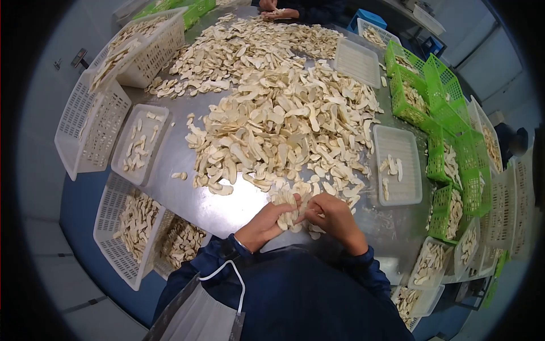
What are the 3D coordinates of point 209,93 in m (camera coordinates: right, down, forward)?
(-0.246, -0.255, 0.513)

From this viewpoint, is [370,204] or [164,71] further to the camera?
[164,71]

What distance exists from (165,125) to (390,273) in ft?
2.95

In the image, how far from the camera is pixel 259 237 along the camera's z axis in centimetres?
35.3

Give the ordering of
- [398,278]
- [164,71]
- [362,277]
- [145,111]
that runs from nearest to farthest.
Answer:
[362,277] → [398,278] → [145,111] → [164,71]

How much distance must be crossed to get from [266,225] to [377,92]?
2.126 feet

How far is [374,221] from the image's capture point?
46.1cm

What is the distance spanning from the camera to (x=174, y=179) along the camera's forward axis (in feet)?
1.45

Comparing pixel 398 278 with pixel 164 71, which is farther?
pixel 164 71

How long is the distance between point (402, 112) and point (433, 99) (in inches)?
6.93

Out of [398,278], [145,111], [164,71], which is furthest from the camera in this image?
[164,71]

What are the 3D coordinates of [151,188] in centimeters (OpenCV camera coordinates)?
(-41.0, 6.4, 42.8)

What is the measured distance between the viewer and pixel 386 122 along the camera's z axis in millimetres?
550

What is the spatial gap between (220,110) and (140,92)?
447 millimetres

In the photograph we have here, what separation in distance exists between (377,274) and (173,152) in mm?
648

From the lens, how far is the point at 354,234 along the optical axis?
324mm

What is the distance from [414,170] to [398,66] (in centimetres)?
43.9

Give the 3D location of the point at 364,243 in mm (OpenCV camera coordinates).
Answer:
(180, 163, 324)

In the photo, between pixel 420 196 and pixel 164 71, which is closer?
pixel 420 196

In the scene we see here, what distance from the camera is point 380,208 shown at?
1.556ft

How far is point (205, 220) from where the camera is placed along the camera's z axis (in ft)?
1.40

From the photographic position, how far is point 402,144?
523 millimetres

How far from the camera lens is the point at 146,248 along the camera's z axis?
476mm
